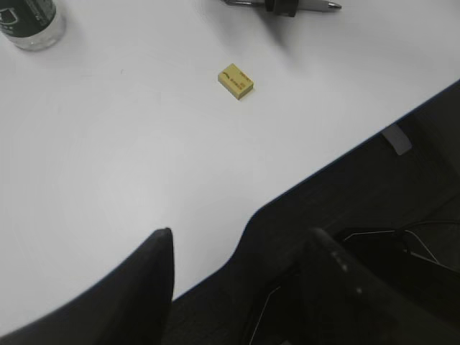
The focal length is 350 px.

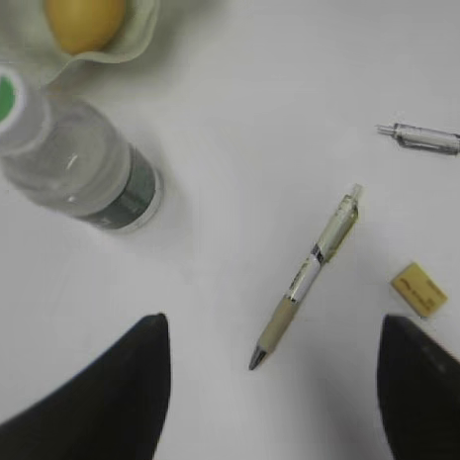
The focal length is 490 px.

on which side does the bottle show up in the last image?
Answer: Left
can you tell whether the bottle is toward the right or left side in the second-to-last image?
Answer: Left
